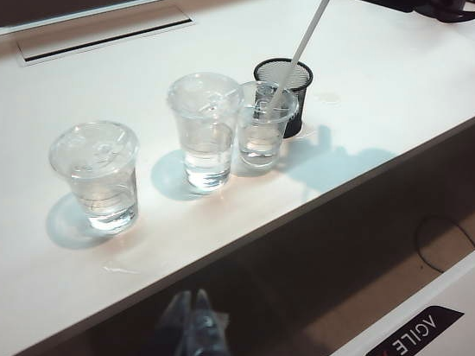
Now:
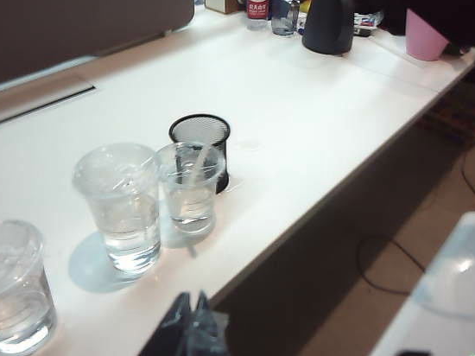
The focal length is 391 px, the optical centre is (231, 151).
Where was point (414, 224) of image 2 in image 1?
out of view
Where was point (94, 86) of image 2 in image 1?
[190, 19]
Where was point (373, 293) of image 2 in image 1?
[424, 269]
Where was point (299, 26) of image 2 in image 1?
out of view
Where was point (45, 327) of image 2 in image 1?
[128, 216]
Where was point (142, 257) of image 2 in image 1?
[212, 177]
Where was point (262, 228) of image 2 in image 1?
[324, 176]
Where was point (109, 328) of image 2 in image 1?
[177, 228]
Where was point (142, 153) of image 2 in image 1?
[228, 84]
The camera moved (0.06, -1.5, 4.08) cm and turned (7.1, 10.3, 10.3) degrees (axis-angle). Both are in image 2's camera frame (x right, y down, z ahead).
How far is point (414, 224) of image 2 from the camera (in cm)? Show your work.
Same point in image 1: out of view, so can't triangulate
Estimated depth ≈ 155.0 cm
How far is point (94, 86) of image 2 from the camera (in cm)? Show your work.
Same point in image 1: (190, 19)
Lens distortion: small
With the camera's turn undone = (190, 19) rotated by (-7.1, -10.3, -10.3) degrees = (100, 83)
Parallax in x = 100 − 94 = 6 px, too small to triangulate
Estimated depth ≈ 90.3 cm
